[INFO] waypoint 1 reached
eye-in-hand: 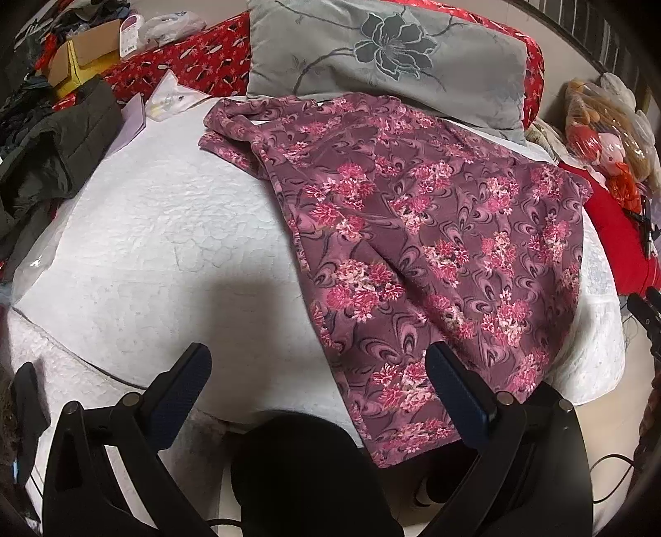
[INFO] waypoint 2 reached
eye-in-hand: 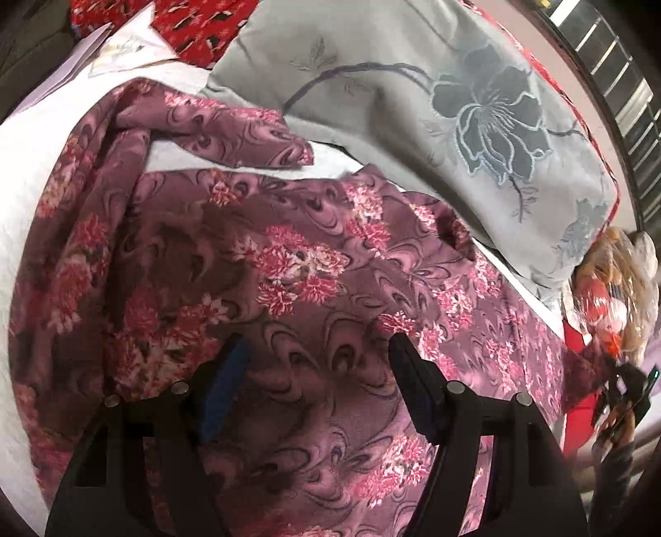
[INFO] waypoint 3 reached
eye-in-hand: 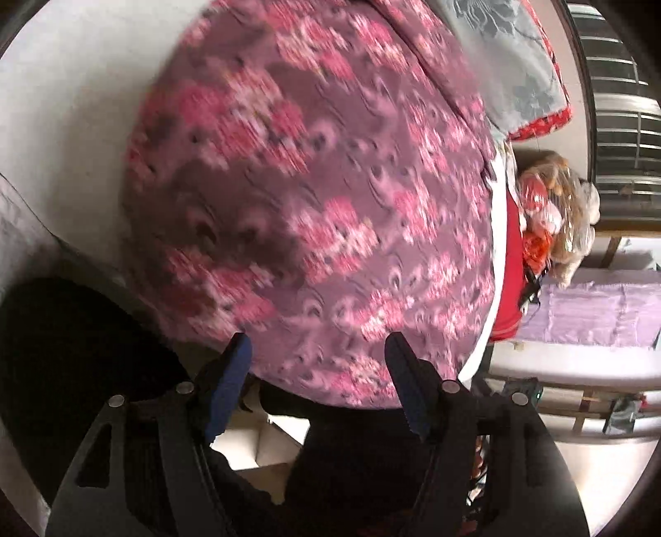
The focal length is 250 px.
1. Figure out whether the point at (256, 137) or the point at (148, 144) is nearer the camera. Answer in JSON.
{"value": "point at (148, 144)"}
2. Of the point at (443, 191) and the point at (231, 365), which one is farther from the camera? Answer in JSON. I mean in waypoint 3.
{"value": "point at (443, 191)"}
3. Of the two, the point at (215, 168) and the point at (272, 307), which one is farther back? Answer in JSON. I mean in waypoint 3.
{"value": "point at (272, 307)"}
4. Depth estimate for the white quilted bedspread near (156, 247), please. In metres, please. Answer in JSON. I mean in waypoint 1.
{"value_m": 0.238}
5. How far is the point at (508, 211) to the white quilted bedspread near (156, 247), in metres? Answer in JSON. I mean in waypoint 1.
{"value_m": 0.421}
